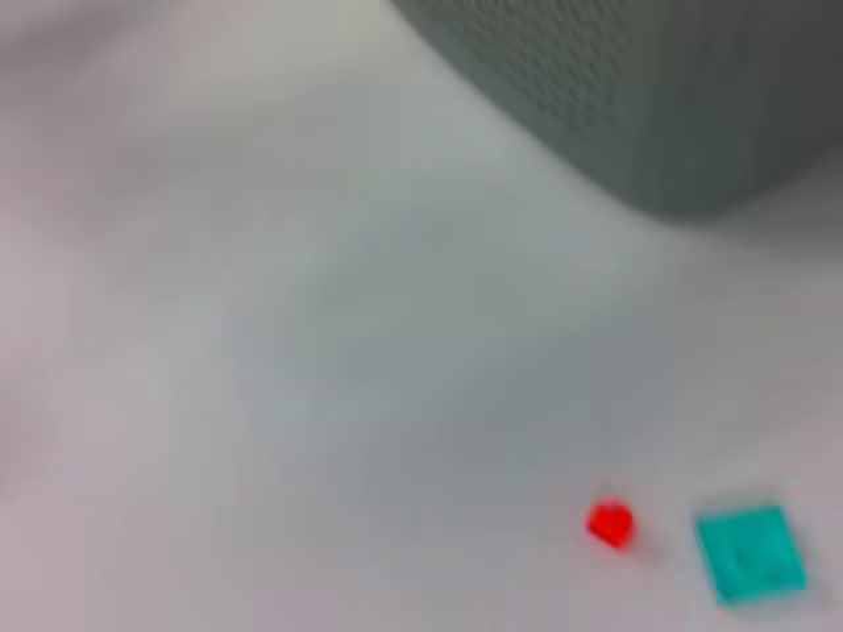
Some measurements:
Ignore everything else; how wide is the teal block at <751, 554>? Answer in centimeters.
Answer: Approximately 3.4 cm.
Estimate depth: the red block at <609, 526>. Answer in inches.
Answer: Approximately 12.4 in.
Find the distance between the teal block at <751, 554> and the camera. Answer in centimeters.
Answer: Approximately 30.2 cm.
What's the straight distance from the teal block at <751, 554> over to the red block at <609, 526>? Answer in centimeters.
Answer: Approximately 5.2 cm.
